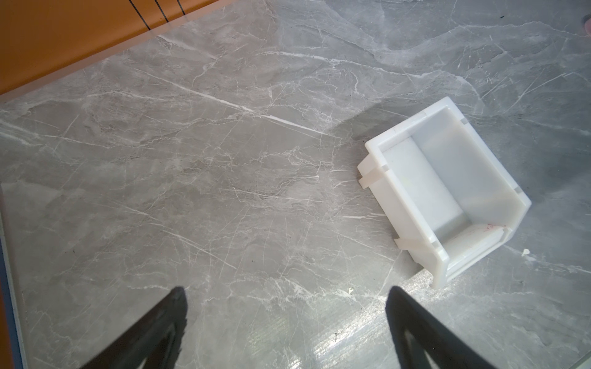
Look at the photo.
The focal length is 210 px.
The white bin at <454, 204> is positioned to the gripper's right.
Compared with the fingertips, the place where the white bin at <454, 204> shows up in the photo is higher.
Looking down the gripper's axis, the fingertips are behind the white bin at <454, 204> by 19.0cm.
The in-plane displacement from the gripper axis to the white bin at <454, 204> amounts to 24.2cm right and 7.5cm down.
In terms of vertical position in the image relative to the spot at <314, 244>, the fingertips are further down.
